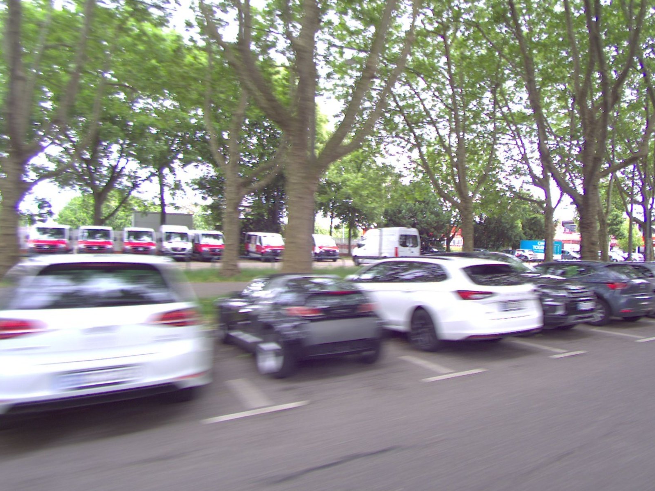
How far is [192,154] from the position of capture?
102ft

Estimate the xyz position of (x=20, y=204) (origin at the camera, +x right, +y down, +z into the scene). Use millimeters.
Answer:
(-10110, -1288, 13913)

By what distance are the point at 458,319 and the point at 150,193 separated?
39812 mm

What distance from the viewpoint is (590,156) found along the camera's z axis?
14.8 metres

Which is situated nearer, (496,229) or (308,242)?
(308,242)

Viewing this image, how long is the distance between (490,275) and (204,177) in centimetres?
3713

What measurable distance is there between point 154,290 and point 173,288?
16 centimetres

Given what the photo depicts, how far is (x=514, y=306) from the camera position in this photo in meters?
5.93

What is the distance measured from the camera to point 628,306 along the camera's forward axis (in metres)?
8.38

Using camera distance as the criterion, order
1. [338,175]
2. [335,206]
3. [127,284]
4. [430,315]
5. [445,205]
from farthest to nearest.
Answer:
1. [445,205]
2. [335,206]
3. [338,175]
4. [430,315]
5. [127,284]

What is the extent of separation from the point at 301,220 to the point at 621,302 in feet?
24.7

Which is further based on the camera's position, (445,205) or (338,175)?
(445,205)

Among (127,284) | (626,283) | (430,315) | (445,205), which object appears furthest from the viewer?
(445,205)

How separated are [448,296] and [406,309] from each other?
1033 millimetres

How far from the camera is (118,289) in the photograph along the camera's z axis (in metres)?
3.43

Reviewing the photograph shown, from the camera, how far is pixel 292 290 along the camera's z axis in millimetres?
5598

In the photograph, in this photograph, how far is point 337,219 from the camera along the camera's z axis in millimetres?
46053

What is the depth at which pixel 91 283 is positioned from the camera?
3.29m

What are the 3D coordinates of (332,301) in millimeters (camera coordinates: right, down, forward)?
(68, 657, 4941)

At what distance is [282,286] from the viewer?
5370mm

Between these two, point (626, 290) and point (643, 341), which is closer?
point (643, 341)

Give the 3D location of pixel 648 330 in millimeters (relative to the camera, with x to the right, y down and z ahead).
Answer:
(6253, 1587, 7524)

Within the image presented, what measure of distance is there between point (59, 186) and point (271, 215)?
67.9 ft
